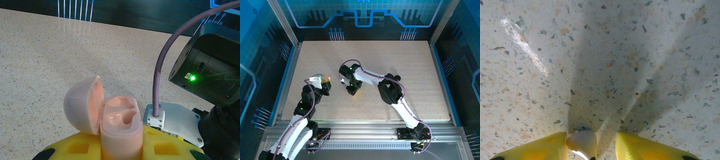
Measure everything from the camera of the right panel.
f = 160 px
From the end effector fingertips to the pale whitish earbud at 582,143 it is 0.5 inches.
